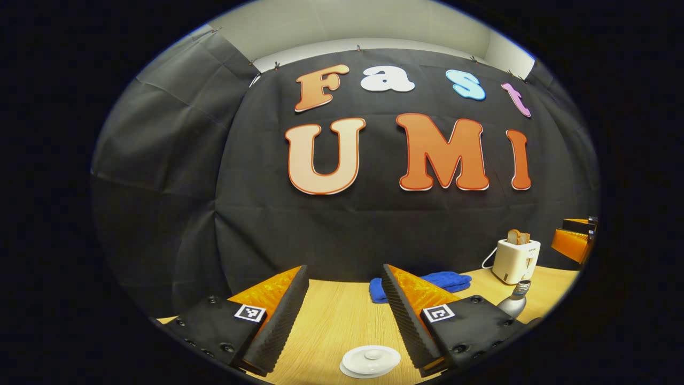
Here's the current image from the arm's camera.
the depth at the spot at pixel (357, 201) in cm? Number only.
59.1
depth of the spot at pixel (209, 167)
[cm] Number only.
54.2
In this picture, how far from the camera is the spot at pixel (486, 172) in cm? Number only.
49.2
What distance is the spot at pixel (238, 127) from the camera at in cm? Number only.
63.8
